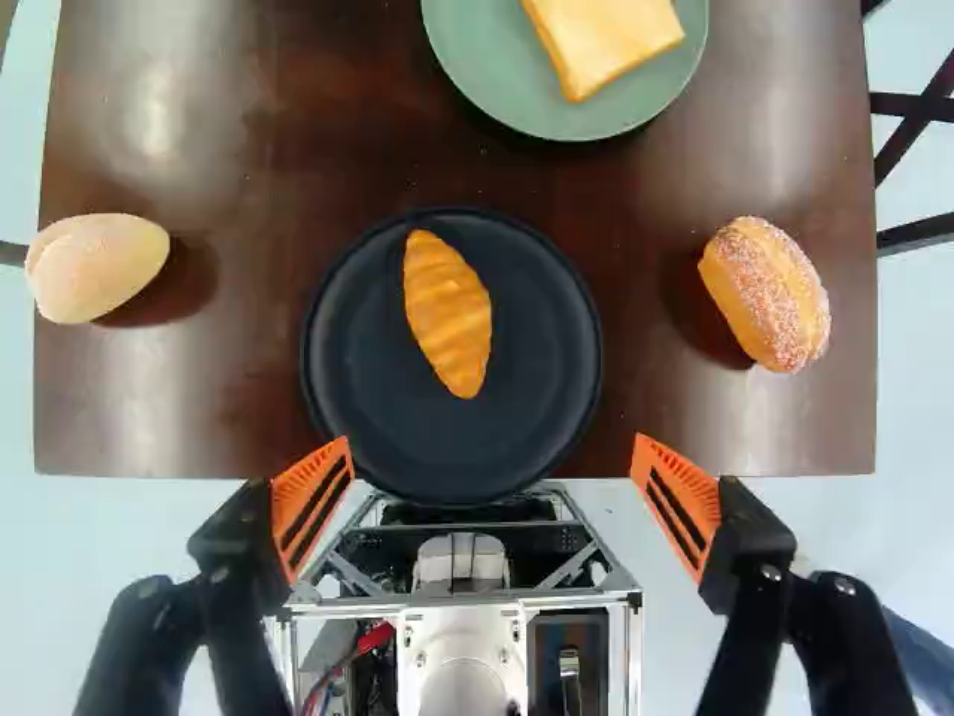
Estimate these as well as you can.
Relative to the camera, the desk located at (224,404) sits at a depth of 31.4 cm.
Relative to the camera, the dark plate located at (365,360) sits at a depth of 31.4 cm.
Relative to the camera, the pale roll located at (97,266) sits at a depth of 26.2 cm.
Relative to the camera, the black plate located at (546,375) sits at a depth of 32.2 cm.
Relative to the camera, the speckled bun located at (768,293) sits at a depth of 27.6 cm.
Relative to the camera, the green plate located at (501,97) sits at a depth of 31.4 cm.
